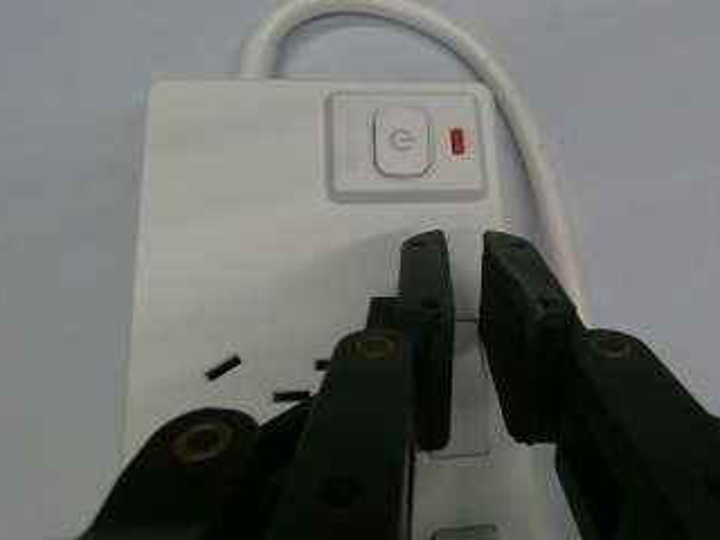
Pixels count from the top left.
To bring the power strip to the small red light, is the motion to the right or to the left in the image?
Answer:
right
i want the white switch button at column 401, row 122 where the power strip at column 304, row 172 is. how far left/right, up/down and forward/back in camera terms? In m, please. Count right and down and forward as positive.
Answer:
-0.023, 0.013, -0.003
